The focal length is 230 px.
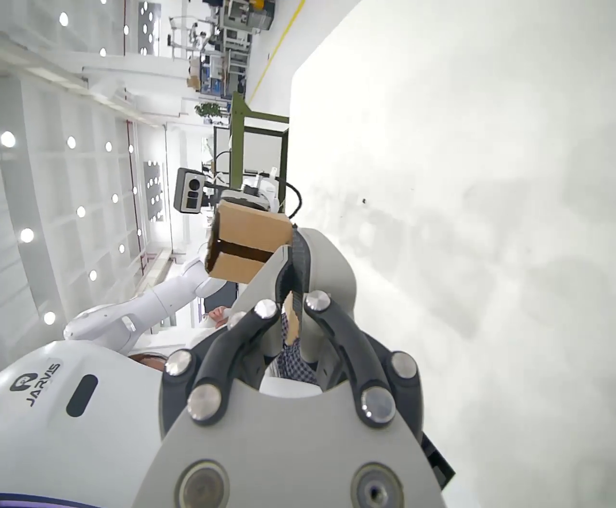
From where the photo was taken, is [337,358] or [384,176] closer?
[337,358]

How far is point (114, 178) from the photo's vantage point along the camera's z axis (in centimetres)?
533.4

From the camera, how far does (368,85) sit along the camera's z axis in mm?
359

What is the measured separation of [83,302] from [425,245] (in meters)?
5.973

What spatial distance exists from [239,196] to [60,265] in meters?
5.373

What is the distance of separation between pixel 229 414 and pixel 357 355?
0.038 m

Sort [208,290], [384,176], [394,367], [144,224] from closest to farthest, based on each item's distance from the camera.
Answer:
[394,367] < [384,176] < [208,290] < [144,224]

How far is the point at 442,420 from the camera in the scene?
0.245m

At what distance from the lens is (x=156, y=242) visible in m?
6.287

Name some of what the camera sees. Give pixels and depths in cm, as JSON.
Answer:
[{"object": "carton", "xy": [248, 237], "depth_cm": 23.8}]

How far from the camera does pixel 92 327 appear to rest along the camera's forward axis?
47.2 cm

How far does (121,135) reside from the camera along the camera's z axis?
5.582 m

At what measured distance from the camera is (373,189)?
36.6 cm

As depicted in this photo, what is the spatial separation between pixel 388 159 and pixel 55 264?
5444mm

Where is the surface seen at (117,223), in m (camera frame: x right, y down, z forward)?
(-4.468, -0.383, 5.354)

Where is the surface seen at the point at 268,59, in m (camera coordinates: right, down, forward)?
(-0.520, -2.772, 3.446)

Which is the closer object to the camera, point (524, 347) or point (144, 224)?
point (524, 347)

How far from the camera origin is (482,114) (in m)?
0.196
